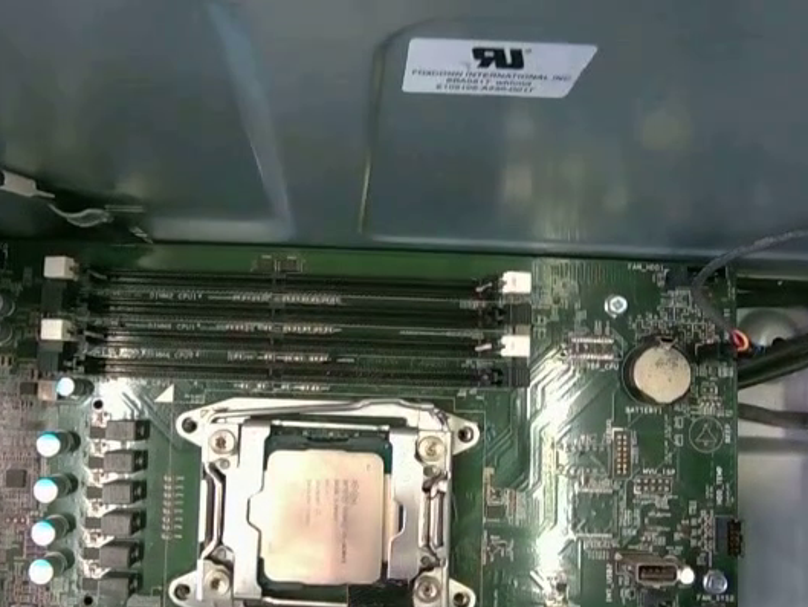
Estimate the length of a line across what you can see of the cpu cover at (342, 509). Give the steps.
Physical size ~ 8.2 cm
Edges: (201, 507), (448, 512)
Size in pixels = sqrt((448 - 201)**2 + (512 - 507)**2) = 247 px
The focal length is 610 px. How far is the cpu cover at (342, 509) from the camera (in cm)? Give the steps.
Depth = focal length * physical size / size in pixels = 610 * 8.2 / 247 = 20.3 cm
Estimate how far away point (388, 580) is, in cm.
19.6
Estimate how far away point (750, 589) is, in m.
0.221
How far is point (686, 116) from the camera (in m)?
0.118
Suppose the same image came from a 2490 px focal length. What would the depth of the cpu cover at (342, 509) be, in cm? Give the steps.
Depth = focal length * physical size / size in pixels = 2490 * 8.2 / 247 = 82.7 cm
